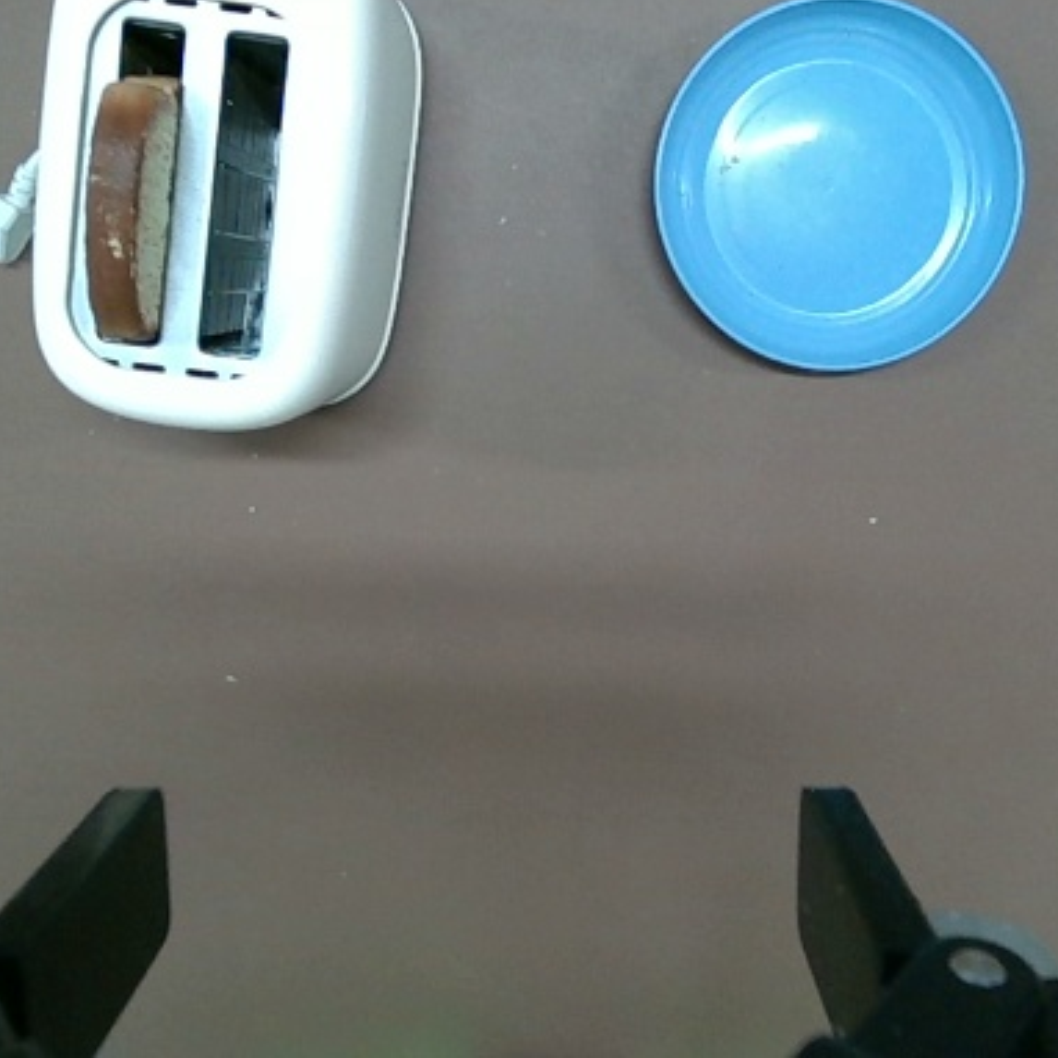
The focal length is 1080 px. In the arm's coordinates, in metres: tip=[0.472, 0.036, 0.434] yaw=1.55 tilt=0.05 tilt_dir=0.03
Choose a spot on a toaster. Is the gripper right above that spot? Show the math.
Toaster: at (228, 145)
Where the gripper would land: (535, 403)
Gap right in the picture: about -0.125 m
Gap up in the picture: about 0.131 m
Picture right, in the arm's axes = (cos(yaw), sin(yaw)) = (cos(1.55), sin(1.55)) = (0.021, 1.000)
Picture up, in the arm's axes = (-sin(yaw), cos(yaw)) = (-1.000, 0.021)
Move = gap right * picture right + gap up * picture up = -0.125 * (0.021, 1.000) + 0.131 * (-1.000, 0.021) = (-0.134, -0.122) m
Goal = tip + move = (0.472, 0.036) + (-0.134, -0.122) = (0.338, -0.086) m
Distance to move = sqrt((-0.134)^2 + (-0.122)^2) = 0.181 m
Lined up (within 0.02 m)? 0.181 >= 0.02, so no
